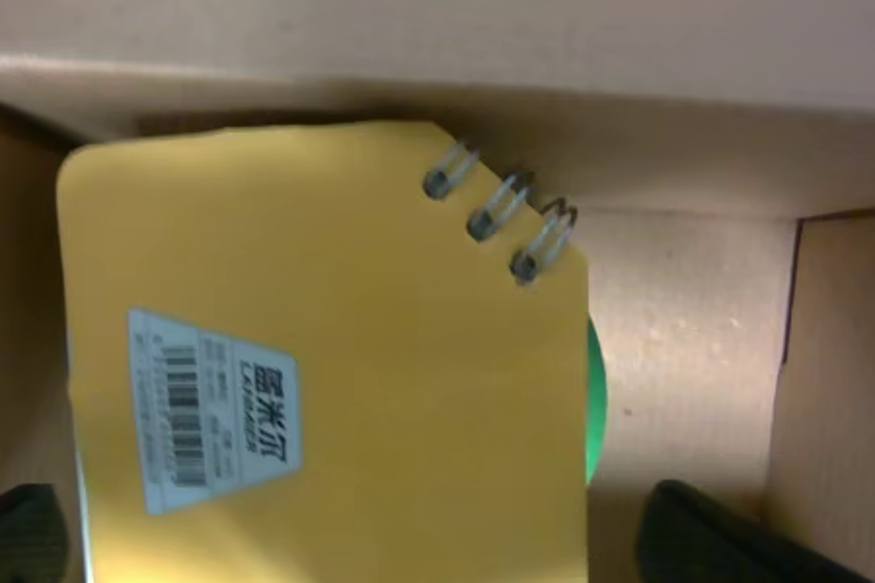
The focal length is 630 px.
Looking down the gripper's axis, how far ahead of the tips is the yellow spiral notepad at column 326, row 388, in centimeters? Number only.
0.6
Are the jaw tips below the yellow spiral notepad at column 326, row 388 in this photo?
yes
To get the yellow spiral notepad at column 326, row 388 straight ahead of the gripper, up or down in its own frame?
up
